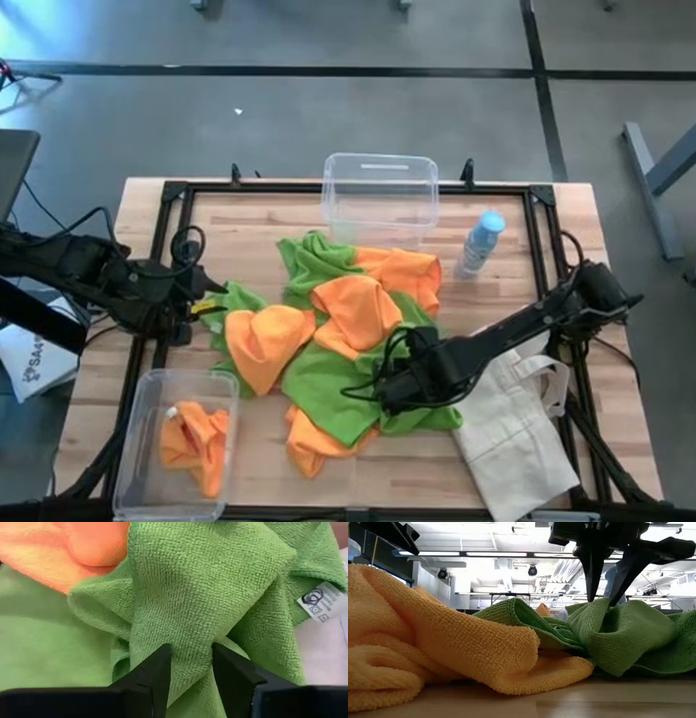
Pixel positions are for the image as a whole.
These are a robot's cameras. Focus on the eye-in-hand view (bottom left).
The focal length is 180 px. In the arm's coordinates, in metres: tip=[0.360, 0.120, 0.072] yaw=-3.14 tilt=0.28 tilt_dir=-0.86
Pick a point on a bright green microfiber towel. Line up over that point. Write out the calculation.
Bright green microfiber towel: pixel (218, 587)
Spot straight below the gripper: (193, 650)
Offset right in the image: about 0.013 m
Offset up in the image: about 0.038 m
Image right, in the arm's axes = (cos(yaw), sin(yaw)) = (cos(-3.14), sin(-3.14)) = (-1.000, -0.002)
Image up, in the arm's axes = (-sin(yaw), cos(yaw)) = (0.002, -1.000)
Move = offset right * image right + offset up * image up = 0.013 * (-1.000, -0.002) + 0.038 * (0.002, -1.000) = (-0.013, -0.038) m
Target = tip + move = (0.360, 0.120) + (-0.013, -0.038) = (0.347, 0.082) m
Distance to move = sqrt((-0.013)^2 + (-0.038)^2) = 0.040 m
Lined up to begin with (within 0.02 m)? 0.040 >= 0.02, so no
